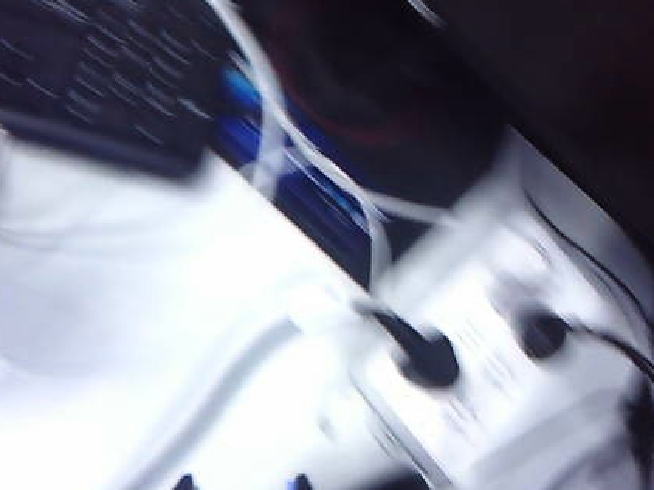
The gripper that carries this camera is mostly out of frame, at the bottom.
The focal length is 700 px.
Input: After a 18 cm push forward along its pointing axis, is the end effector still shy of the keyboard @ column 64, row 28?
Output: Yep
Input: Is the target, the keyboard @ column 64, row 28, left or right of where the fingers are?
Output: Left
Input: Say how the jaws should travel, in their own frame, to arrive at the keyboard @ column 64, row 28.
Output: 13.6 cm left, 4.0 cm down, 32.7 cm forward
